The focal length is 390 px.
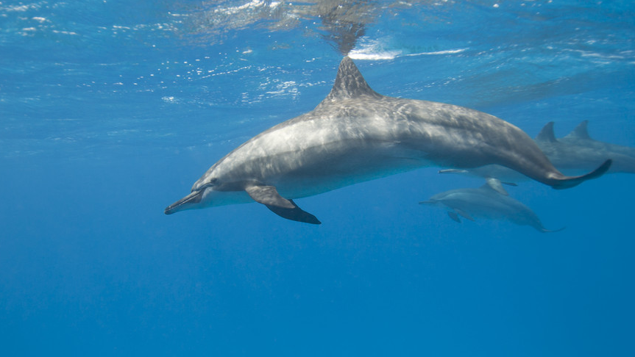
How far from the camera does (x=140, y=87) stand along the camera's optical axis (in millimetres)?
17527

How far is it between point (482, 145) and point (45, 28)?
41.0 feet

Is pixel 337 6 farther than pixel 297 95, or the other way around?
pixel 297 95

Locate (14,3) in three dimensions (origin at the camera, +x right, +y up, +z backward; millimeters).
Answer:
(-7684, 4454, -9506)

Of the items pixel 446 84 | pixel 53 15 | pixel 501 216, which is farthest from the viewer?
pixel 446 84

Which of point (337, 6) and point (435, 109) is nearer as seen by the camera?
point (435, 109)

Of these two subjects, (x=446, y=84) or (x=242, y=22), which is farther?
(x=446, y=84)

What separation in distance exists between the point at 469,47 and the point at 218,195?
13.9m

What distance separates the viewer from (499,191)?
13.5 metres

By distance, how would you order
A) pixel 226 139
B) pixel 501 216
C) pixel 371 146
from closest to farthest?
1. pixel 371 146
2. pixel 501 216
3. pixel 226 139

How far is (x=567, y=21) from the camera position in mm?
12920

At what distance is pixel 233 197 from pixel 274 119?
2296 cm

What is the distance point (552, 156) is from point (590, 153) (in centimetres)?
130

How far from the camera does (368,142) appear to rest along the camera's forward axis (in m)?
4.26

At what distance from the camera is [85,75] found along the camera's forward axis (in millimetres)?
15328

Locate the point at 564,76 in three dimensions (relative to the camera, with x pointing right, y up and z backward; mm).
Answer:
(12411, 5167, -20204)

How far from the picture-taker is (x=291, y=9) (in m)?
10.9

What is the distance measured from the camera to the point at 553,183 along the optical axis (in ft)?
13.5

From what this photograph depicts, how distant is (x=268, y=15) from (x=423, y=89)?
12.8 meters

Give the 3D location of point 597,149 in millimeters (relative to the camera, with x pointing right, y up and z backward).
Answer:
(8024, 857, -11636)

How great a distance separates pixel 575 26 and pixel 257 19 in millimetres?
10566

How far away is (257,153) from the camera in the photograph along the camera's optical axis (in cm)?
450

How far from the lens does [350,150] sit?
422 centimetres
